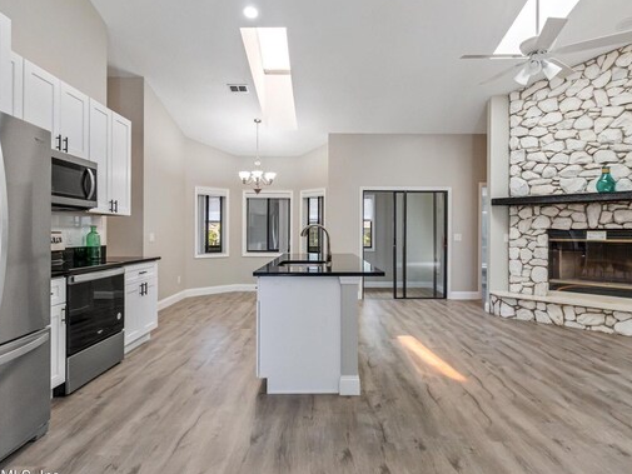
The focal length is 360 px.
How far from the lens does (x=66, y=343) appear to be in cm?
270

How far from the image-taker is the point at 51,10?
10.8 feet

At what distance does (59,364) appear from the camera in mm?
2628

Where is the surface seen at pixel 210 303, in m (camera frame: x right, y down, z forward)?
(-1.83, 1.16, 6.41)

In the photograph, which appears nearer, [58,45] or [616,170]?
[58,45]

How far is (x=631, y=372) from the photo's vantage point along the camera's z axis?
3163mm

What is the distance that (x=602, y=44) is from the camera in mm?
2692

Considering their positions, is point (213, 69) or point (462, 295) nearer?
point (213, 69)

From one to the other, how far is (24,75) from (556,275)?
6.16 m

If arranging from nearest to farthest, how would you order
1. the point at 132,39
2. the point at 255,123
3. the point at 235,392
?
the point at 235,392, the point at 132,39, the point at 255,123

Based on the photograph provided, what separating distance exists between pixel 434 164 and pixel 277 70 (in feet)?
10.6

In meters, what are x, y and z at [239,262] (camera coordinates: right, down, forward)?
(-1.62, 0.53, 7.78)

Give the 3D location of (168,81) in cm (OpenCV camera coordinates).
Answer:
(-205, -216, 508)

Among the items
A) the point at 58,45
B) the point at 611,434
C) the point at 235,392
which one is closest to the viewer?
the point at 611,434

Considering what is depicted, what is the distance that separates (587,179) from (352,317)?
13.4 feet

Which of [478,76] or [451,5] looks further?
[478,76]

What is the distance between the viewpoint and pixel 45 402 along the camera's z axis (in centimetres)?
217

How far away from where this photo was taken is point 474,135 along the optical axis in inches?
261

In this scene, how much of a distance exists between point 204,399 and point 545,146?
526 cm

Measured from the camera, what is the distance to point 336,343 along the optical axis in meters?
2.73

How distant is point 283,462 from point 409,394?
1181 mm

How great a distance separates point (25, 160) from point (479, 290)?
21.8ft

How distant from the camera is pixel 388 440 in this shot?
6.95ft
